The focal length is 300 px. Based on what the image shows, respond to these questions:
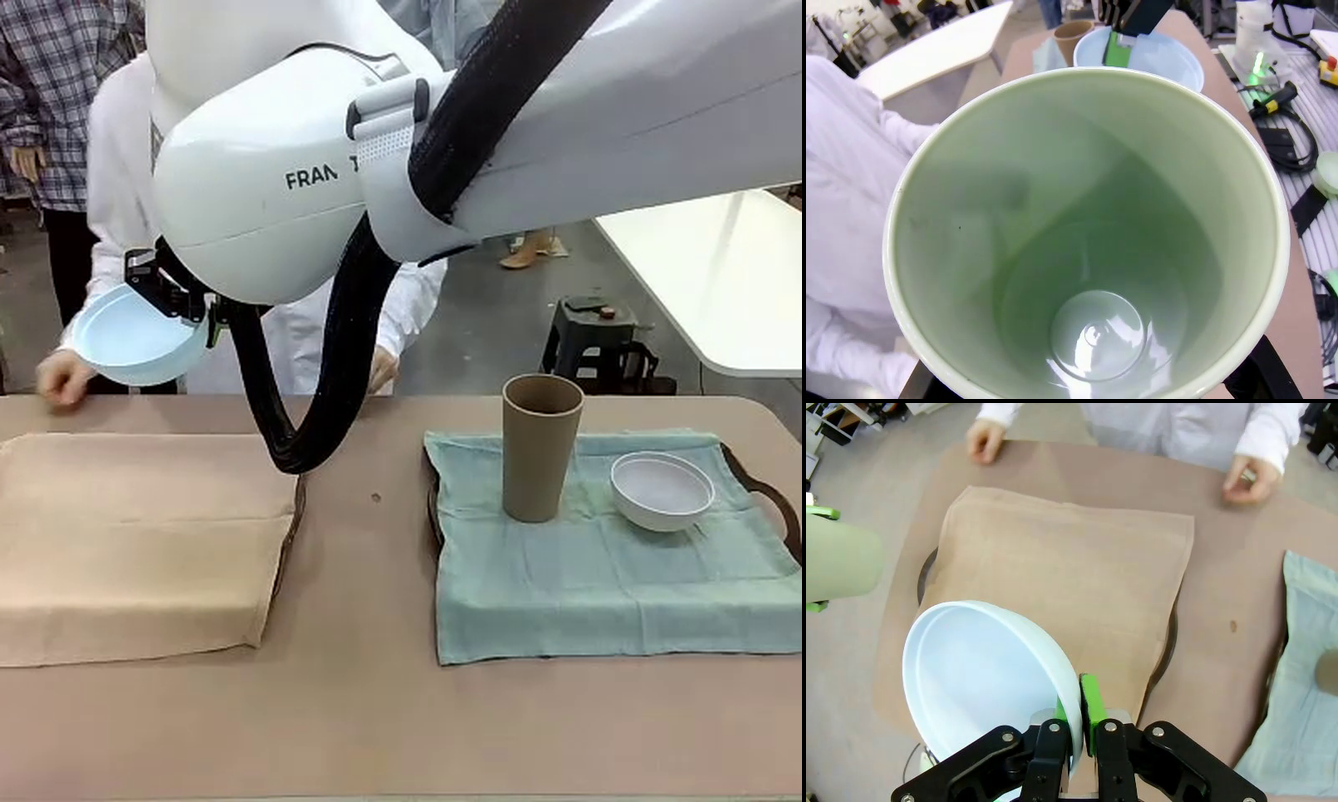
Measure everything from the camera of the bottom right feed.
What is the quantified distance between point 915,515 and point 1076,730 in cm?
58.1

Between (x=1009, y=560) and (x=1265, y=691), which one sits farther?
(x=1009, y=560)

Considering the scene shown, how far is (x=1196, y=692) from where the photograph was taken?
0.39 meters

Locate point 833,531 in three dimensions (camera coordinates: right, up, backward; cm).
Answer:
(-19.2, 6.2, -18.2)

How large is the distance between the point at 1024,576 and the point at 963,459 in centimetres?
29.6

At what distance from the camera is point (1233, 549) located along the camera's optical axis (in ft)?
1.31

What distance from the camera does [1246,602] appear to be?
38.6cm

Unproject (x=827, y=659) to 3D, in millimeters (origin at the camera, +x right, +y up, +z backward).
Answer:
(-1870, -390, -1747)

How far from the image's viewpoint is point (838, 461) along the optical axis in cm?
202.2

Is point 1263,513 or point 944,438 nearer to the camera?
point 1263,513

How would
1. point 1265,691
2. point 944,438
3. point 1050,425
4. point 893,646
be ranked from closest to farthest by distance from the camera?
point 1265,691
point 893,646
point 1050,425
point 944,438

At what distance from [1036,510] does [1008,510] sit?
0.154 ft

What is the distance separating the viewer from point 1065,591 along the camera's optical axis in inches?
17.38

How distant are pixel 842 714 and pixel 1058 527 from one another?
88.37 inches

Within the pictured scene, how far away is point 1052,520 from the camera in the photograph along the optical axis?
1.498 feet

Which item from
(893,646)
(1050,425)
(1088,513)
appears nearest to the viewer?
(1088,513)

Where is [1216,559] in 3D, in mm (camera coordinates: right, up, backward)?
(209, 71, -403)

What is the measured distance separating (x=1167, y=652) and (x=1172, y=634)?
0.02 metres

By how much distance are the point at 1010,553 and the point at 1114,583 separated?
6.82 inches

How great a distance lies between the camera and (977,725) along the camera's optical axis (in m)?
0.17

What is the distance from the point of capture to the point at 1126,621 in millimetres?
413

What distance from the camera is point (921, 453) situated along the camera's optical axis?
169.3 centimetres
